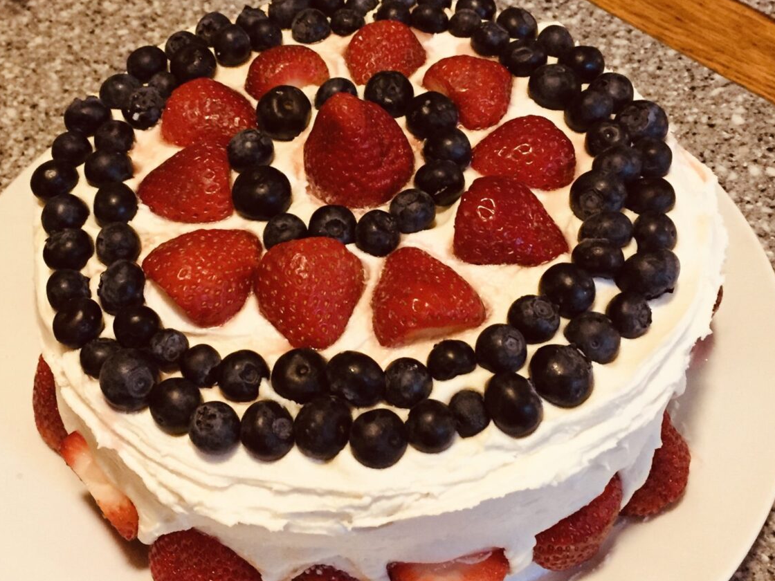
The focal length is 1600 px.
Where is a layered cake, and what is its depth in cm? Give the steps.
Location: (367, 302)
Edge pixels: (42, 366), (722, 238)
Apparent size = sqrt((722 - 42)^2 + (366 - 238)^2) = 692 px
Actual size ≈ 22.5 cm
Distance = focal length * actual size / apparent size = 1600 * 22.5 / 692 = 52.0 cm
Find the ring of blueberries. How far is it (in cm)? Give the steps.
Location: (376, 233)
Edge pixels: (46, 259), (673, 207)
Apparent size = sqrt((673 - 46)^2 + (259 - 207)^2) = 629 px
Actual size ≈ 20.9 cm
Distance = focal length * actual size / apparent size = 1600 * 20.9 / 629 = 53.2 cm
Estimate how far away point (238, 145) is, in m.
0.55
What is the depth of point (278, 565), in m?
0.51
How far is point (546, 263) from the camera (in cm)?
52.7
